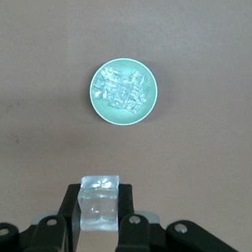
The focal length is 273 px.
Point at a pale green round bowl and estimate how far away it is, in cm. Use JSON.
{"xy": [123, 90], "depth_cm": 57.4}
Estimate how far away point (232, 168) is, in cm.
62.7
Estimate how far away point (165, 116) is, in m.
0.61
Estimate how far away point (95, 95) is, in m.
0.56
